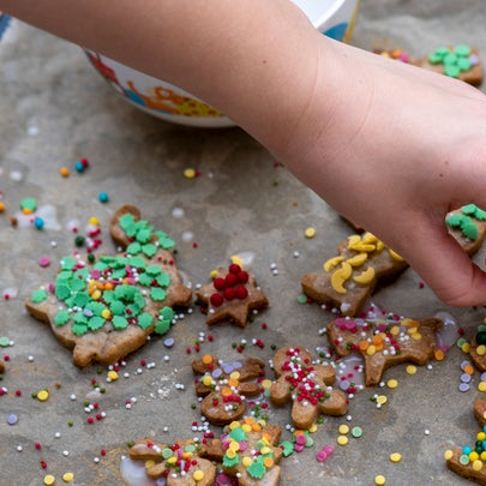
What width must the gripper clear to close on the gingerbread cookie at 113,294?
5.0 centimetres.
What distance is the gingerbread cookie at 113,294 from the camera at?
52.6 centimetres.
